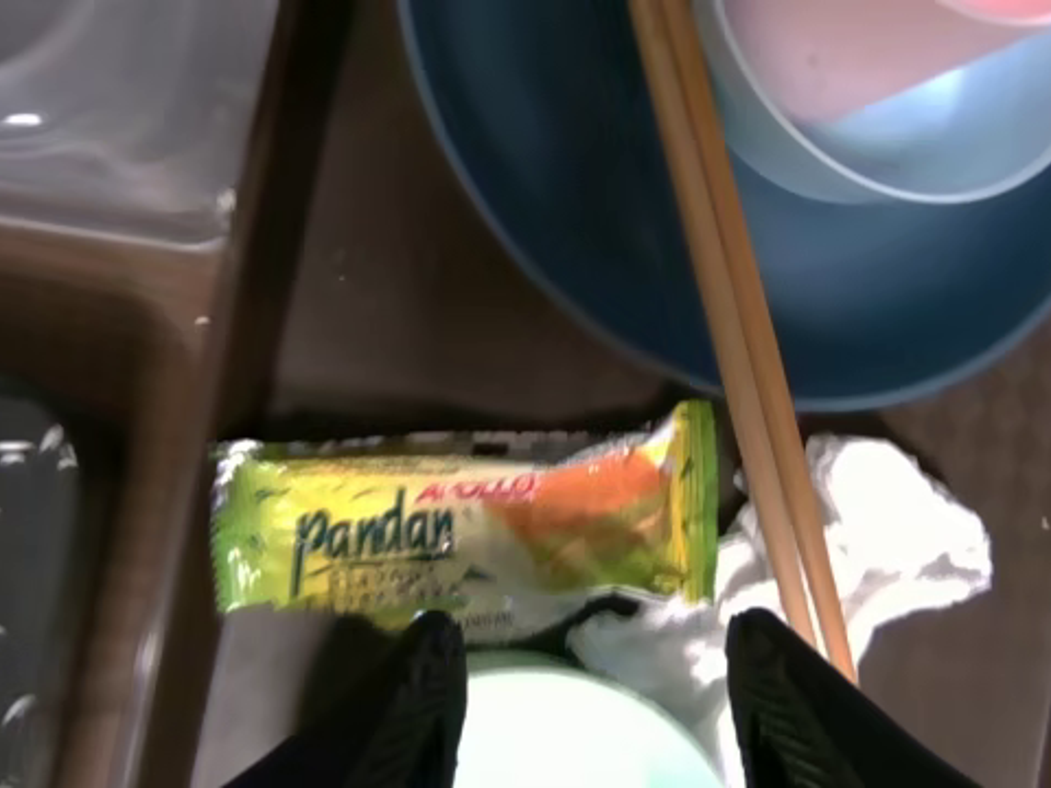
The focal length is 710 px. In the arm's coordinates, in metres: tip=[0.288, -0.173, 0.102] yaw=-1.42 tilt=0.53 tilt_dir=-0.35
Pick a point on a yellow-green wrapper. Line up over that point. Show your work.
Yellow-green wrapper: pixel (465, 532)
Going straight down, the gripper lands at: (484, 520)
Gap right in the picture ≈ -0.004 m
Gap up in the picture ≈ -0.002 m
Picture right, in the arm's axes = (cos(yaw), sin(yaw)) = (cos(-1.42), sin(-1.42)) = (0.150, -0.989)
Picture up, in the arm's axes = (-sin(yaw), cos(yaw)) = (0.989, 0.150)
Move = gap right × picture right + gap up × picture up = -0.004 × (0.150, -0.989) + (-0.002) × (0.989, 0.150) = (-0.003, 0.004) m
Goal = tip + move = (0.288, -0.173) + (-0.003, 0.004) = (0.285, -0.169) m
Length of the move = √((-0.003)² + 0.004²) = 0.005 m
Lined up to begin with (within 0.02 m)? 0.005 < 0.02, so yes
